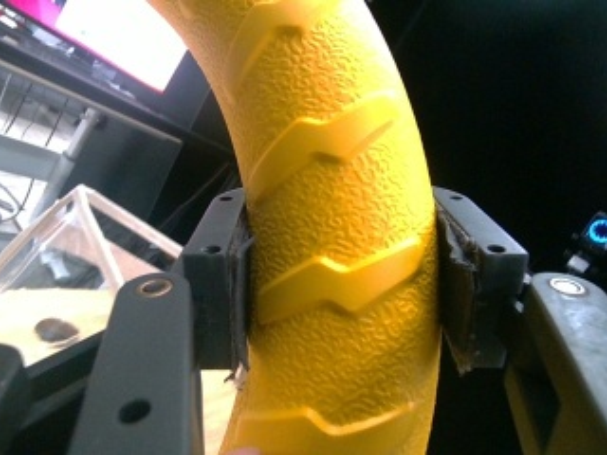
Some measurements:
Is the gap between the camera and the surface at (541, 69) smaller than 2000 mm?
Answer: yes
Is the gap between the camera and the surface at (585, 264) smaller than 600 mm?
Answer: no
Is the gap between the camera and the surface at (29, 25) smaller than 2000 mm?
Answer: yes
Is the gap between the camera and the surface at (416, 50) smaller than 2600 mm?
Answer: yes
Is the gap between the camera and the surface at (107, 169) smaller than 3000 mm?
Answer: yes
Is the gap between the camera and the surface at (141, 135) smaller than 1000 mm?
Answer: no
